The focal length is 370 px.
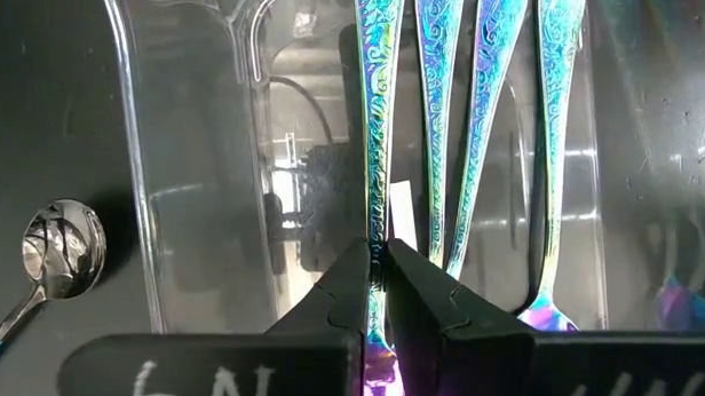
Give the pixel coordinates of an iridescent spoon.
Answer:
(375, 128)

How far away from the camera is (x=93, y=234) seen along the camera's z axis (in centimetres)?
14.4

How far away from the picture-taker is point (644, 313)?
0.17 metres

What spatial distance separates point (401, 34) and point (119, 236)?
0.489ft

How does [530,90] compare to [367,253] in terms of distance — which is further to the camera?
[530,90]

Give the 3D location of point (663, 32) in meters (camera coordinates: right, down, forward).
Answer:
(0.138, -0.073, 0.164)

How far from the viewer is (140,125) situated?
0.517 ft

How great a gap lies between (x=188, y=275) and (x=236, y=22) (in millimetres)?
111

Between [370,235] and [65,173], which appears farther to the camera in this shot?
[65,173]

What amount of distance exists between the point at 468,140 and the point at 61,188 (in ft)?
0.58

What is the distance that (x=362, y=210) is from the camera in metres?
0.16

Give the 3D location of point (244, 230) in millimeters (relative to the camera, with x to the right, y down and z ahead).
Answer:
(-47, 14, 162)

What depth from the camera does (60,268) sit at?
0.15 metres

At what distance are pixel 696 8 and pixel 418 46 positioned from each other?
12.6 cm

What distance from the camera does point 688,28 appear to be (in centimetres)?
16.5

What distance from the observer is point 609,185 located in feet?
0.55

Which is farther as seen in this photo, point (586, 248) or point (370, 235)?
point (586, 248)

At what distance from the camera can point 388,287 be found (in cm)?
9.5
